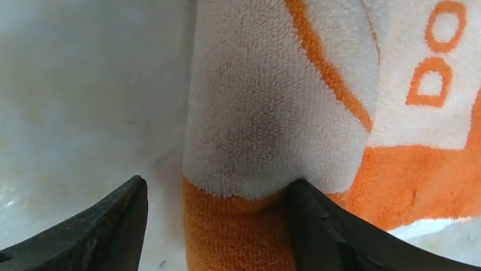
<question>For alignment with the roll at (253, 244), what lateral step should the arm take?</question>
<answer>right: 0.5 inches</answer>
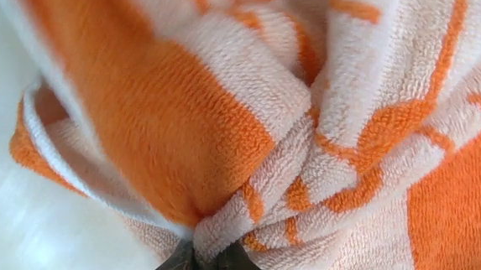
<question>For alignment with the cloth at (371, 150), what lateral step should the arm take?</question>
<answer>right: 2.2 inches</answer>
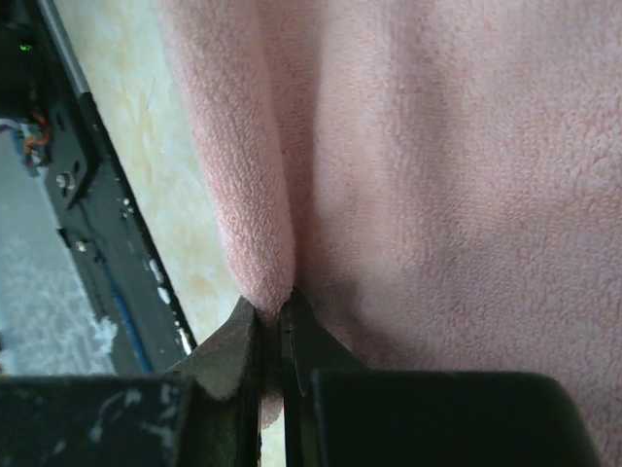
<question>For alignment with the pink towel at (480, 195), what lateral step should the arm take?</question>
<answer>right: 2.0 inches</answer>
